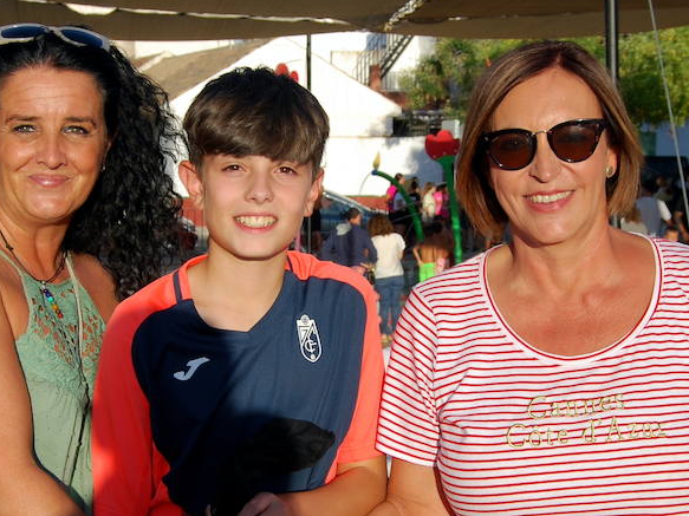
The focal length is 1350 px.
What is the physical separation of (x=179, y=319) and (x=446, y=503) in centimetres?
52

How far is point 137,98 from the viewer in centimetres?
232

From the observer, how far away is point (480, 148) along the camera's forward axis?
2244 millimetres

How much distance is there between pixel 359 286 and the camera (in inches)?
85.8

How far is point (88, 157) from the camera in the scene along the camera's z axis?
2.11 meters

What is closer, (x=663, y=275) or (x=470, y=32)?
(x=663, y=275)

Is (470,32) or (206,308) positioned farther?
(470,32)

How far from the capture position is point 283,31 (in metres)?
10.4

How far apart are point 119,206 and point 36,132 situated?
287 millimetres

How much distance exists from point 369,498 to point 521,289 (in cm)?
41

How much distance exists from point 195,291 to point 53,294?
222 mm

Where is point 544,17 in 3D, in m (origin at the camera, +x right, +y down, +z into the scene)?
(1.52, -1.84, 10.43)

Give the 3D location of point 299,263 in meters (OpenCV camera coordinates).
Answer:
(-0.07, 0.01, 2.17)

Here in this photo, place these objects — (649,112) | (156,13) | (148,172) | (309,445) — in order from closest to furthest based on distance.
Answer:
1. (309,445)
2. (148,172)
3. (156,13)
4. (649,112)

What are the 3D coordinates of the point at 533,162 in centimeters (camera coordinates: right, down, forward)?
(30, -15, 214)

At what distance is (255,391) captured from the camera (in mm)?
1997

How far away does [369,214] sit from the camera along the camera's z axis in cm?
2023

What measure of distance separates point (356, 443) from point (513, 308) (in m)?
0.32

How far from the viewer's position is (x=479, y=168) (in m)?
2.30

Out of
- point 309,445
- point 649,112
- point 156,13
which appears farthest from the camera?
point 649,112

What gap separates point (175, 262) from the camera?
251cm

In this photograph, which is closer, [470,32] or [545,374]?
[545,374]

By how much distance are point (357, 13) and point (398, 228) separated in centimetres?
1230
